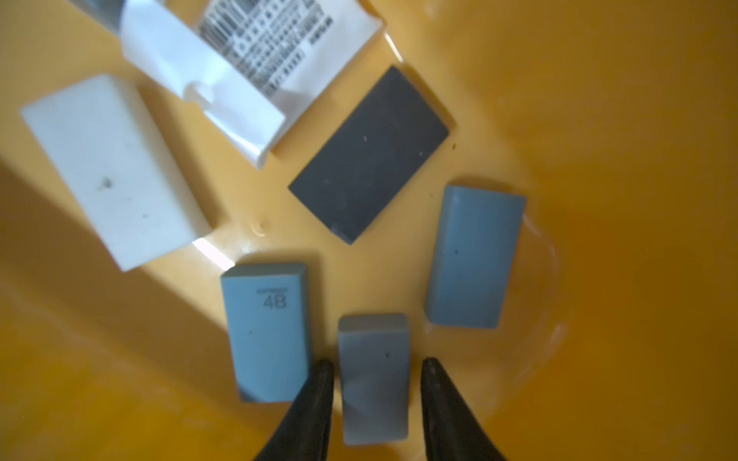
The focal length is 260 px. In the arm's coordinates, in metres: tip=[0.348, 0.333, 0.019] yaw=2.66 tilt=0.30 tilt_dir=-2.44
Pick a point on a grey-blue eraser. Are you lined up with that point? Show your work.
Grey-blue eraser: pixel (373, 379)
Going straight down, the gripper lands at: (372, 376)
Error right in the image ≈ -0.001 m
Error up in the image ≈ 0.004 m
Image right, in the arm's axes = (cos(yaw), sin(yaw)) = (cos(2.66), sin(2.66)) = (-0.886, 0.463)
Image up, in the arm's axes = (-sin(yaw), cos(yaw)) = (-0.463, -0.886)
Move = error right * image right + error up * image up = -0.001 * (-0.886, 0.463) + 0.004 * (-0.463, -0.886) = (-0.001, -0.004) m
New position = tip + move = (0.348, 0.333) + (-0.001, -0.004) = (0.347, 0.329) m
Length of the move = sqrt((-0.001)^2 + (-0.004)^2) = 0.004 m
Lined up (within 0.02 m)? 0.004 < 0.02, so yes
